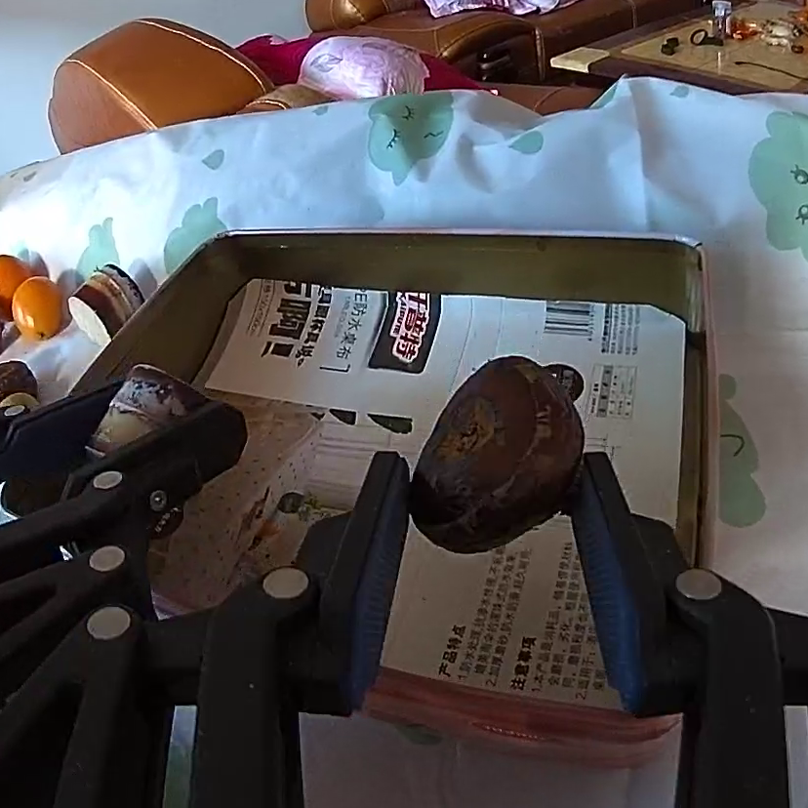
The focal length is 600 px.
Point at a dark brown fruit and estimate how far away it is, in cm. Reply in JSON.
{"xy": [497, 468], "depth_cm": 10.9}
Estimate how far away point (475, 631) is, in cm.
14.2
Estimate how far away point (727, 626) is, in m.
0.07
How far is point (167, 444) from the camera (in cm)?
12.8
